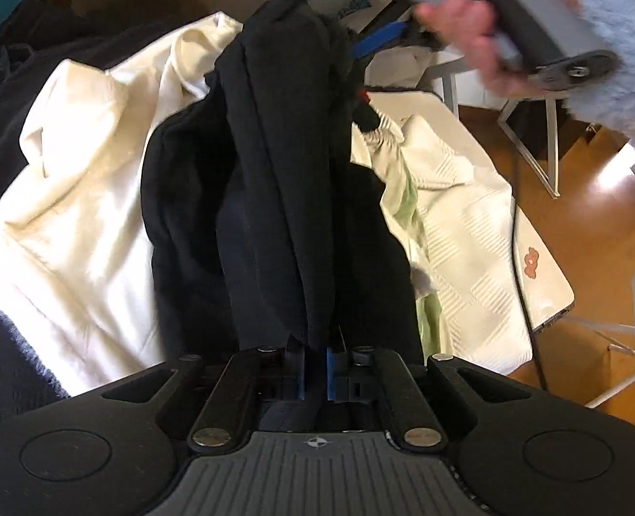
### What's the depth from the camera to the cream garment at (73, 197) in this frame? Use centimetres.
20.1 cm

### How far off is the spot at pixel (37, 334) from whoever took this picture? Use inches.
6.2 in

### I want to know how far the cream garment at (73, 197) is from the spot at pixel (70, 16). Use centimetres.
31.1 cm

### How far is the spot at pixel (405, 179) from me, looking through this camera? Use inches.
15.8 in

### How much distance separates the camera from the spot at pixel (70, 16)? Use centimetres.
29.1 cm

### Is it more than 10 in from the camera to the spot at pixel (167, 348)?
No

